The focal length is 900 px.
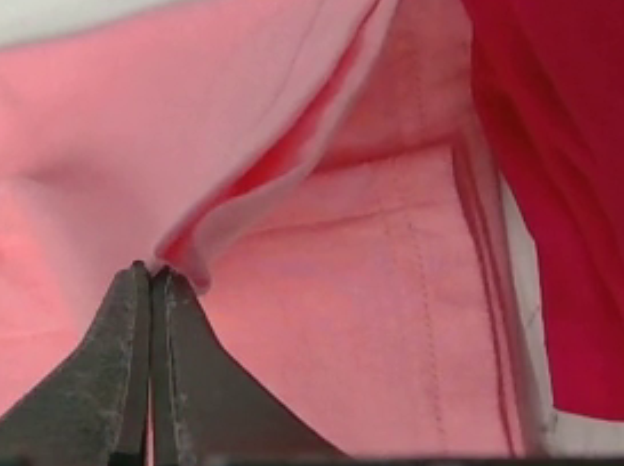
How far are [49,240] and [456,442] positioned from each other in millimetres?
126

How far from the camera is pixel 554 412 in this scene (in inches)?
8.85

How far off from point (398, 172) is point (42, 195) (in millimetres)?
108

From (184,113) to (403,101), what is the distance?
0.06 metres

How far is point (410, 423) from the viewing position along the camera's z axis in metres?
0.23

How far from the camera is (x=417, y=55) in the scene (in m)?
0.23

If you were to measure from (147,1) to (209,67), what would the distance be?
39 millimetres

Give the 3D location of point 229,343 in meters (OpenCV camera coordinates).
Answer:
(-0.023, 0.031, 0.252)

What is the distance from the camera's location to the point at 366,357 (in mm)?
235

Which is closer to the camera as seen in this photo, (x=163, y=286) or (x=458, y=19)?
(x=163, y=286)

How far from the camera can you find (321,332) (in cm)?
24.0

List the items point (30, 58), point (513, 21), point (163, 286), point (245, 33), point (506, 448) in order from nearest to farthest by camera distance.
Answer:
point (163, 286), point (513, 21), point (506, 448), point (245, 33), point (30, 58)

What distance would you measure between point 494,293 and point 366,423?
0.154ft

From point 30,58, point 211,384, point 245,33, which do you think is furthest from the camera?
point 30,58

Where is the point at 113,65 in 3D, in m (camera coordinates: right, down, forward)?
(-0.060, -0.051, 0.264)

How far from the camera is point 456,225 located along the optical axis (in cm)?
22.7

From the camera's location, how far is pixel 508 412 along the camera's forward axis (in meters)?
0.22

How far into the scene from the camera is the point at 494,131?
0.22 m

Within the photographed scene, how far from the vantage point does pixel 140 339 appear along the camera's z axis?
0.11 meters

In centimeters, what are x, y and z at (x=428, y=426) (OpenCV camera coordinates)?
(2.8, 4.7, 23.0)

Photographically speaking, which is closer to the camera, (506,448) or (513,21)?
(513,21)

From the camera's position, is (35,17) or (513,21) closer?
(513,21)

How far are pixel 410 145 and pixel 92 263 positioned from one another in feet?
0.32
